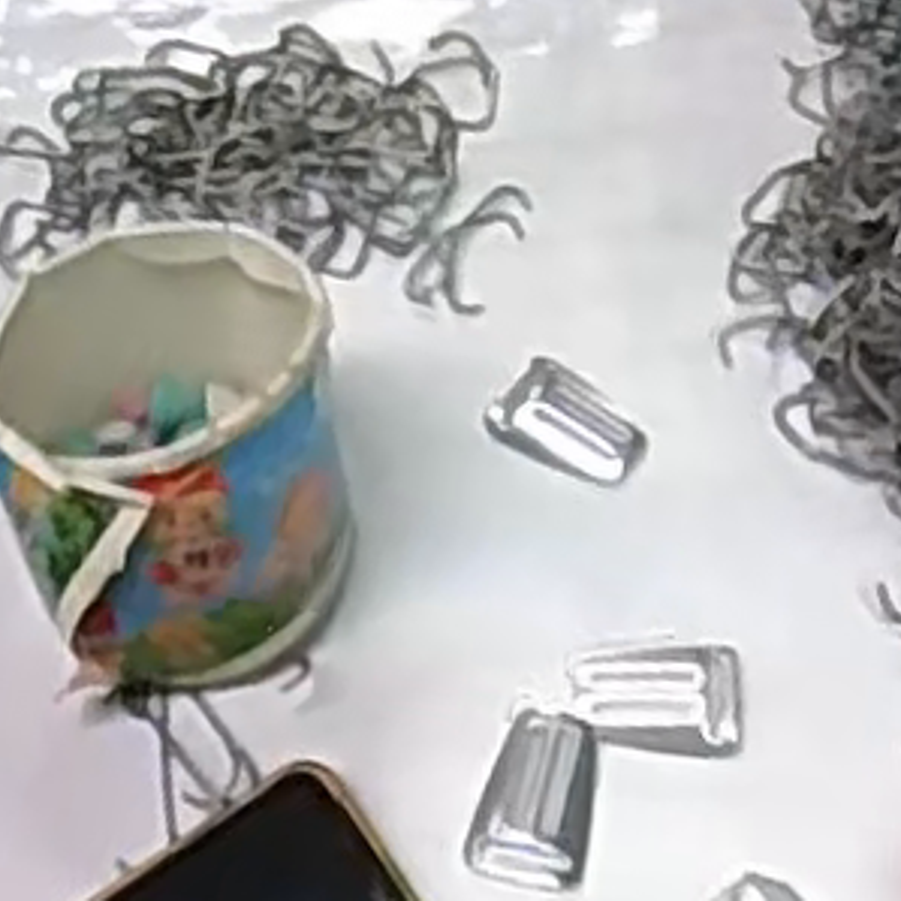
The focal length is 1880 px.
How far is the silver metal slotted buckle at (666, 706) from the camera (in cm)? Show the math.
Edges: (569, 700), (742, 700)
Real size ≈ 4.3 cm
Size in the image = 742 - 569 = 173 px
Distance = focal length * real size / size in the image = 1880 * 4.3 / 173 = 46.7 cm
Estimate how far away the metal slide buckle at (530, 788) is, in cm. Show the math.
Edges: (561, 710), (517, 886)
Real size ≈ 4.3 cm
Size in the image = sqrt((561 - 517)^2 + (886 - 710)^2) = 181 px
Distance = focal length * real size / size in the image = 1880 * 4.3 / 181 = 44.7 cm
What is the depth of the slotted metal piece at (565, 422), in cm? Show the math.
Edges: (507, 387), (634, 471)
Real size ≈ 4.1 cm
Size in the image = sqrt((634 - 507)^2 + (471 - 387)^2) = 152 px
Distance = focal length * real size / size in the image = 1880 * 4.1 / 152 = 50.7 cm
